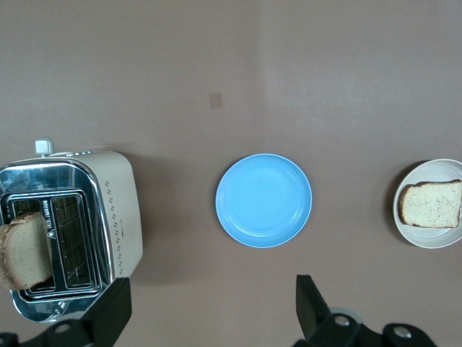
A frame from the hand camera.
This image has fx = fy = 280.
Question: what in-plane offset gets the end effector aligned with the toaster in the wrist cam view
[centimetres]
Answer: 20.2 cm to the left and 2.1 cm up.

Question: On which side, left or right, of the fingers is the blue plate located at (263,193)?
Answer: Right.

Question: By how much should the gripper move forward to bring its tips level with the toaster, in centimetres?
Answer: ~22.9 cm.

